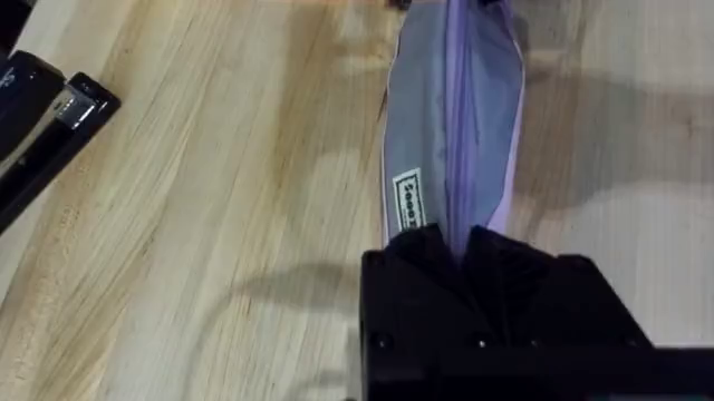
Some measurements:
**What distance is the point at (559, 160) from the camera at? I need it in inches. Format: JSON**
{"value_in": 11.0}

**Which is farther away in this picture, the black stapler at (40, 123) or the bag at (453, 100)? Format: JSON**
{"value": "black stapler"}

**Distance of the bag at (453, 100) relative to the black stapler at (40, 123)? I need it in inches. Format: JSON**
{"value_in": 11.1}

